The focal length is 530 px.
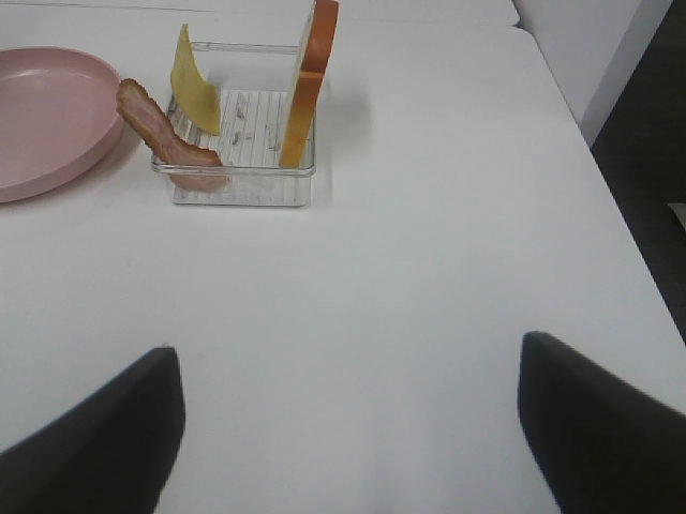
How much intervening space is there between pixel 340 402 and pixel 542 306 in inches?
6.95

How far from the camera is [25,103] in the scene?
53.2 centimetres

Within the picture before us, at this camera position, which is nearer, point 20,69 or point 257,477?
point 257,477

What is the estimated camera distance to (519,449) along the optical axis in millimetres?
344

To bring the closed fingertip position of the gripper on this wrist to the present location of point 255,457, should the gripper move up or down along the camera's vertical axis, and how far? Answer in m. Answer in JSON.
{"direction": "down", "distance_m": 0.104}

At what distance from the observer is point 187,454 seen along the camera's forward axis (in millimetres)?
331

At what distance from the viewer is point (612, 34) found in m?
0.52

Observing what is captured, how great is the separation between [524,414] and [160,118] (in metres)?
0.39

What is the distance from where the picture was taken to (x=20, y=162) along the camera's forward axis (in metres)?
0.48

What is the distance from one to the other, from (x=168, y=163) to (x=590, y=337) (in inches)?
13.88

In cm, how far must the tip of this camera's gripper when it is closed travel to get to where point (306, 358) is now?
26.3

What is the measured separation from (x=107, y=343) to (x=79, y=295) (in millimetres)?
50

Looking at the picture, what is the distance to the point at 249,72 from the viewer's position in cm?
56.3

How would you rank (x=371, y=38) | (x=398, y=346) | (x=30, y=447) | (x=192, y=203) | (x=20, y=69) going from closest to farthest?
1. (x=30, y=447)
2. (x=398, y=346)
3. (x=192, y=203)
4. (x=20, y=69)
5. (x=371, y=38)

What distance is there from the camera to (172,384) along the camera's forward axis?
0.367ft

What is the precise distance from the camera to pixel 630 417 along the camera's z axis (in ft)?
0.27

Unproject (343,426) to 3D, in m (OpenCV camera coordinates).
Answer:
(0.000, 0.122, 0.347)

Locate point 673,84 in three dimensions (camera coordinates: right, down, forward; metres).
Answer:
(1.028, -0.479, 1.685)

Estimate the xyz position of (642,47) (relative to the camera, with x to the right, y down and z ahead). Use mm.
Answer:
(282, -179, 510)

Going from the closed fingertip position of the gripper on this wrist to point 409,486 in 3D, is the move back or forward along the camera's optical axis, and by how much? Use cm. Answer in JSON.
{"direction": "forward", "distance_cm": 20.5}

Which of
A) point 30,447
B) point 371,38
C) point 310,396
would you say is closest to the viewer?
point 30,447

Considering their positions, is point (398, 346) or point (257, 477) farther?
point (398, 346)

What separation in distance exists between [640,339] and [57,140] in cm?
52.3

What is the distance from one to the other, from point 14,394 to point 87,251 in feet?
0.39

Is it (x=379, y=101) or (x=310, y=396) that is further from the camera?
(x=379, y=101)

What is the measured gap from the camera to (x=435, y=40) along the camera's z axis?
659 mm

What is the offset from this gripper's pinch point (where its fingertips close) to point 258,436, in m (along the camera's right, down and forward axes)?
(-0.054, 0.094, 0.220)
